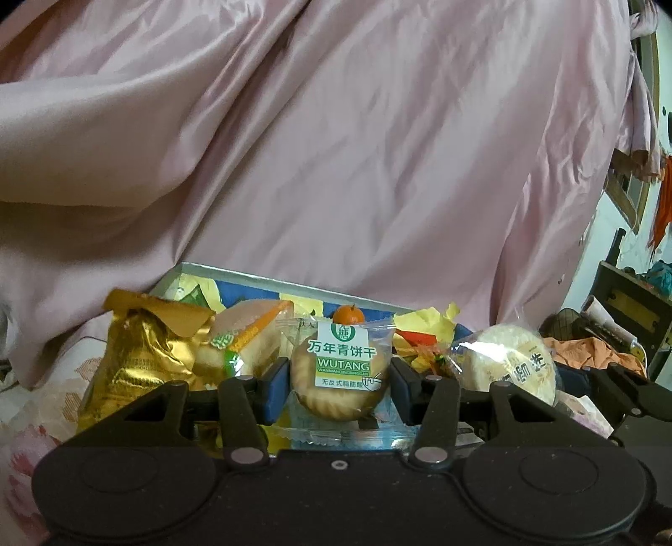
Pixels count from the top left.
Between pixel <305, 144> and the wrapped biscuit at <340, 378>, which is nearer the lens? The wrapped biscuit at <340, 378>
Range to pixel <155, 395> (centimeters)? 8.1 centimeters
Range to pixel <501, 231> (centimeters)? 56.2 centimeters
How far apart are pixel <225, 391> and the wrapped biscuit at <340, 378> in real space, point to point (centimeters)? 5.8 centimeters
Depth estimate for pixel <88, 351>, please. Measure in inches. 6.4 inches
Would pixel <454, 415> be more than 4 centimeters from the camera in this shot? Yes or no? Yes
